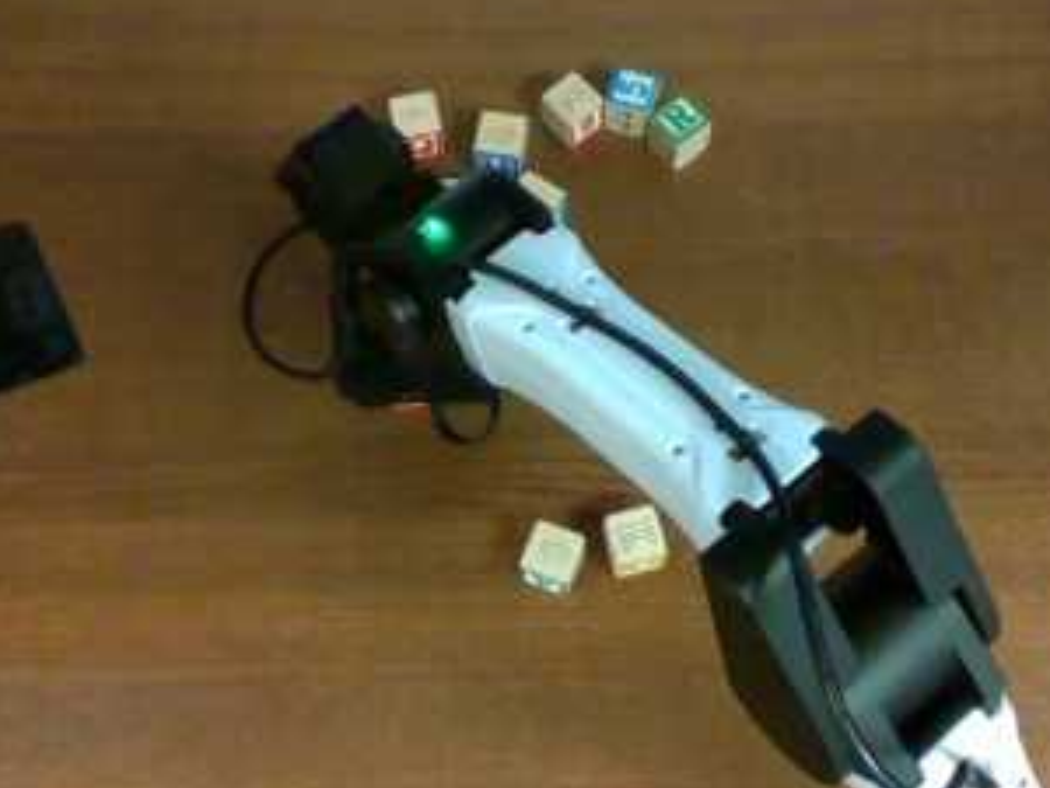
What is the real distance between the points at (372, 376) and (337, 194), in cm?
13.7
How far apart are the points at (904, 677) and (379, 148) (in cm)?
34.8
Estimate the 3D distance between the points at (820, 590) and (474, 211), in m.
0.24
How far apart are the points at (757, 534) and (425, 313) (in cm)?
20.7
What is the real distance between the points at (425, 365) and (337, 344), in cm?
6.9
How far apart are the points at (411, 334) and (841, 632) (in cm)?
23.8
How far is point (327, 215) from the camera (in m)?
0.78
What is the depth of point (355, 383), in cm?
86.3
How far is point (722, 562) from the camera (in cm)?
56.4
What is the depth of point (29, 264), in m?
0.69
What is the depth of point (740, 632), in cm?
58.9
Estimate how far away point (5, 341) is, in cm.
65.8
